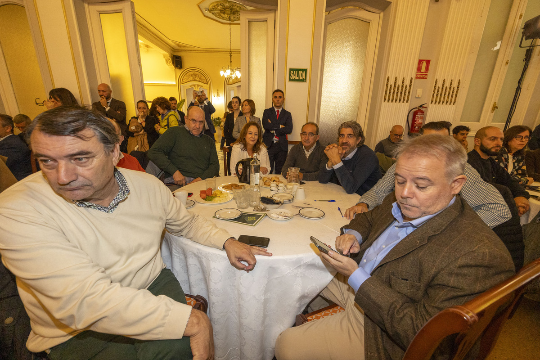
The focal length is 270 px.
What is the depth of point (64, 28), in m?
3.686
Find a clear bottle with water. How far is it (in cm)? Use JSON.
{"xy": [254, 172], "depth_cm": 197.1}
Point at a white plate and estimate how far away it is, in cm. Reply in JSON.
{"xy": [213, 200], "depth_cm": 171.8}
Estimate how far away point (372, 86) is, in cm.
415.6
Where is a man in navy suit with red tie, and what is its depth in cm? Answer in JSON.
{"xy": [277, 131], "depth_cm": 378.9}
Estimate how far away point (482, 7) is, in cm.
369.8
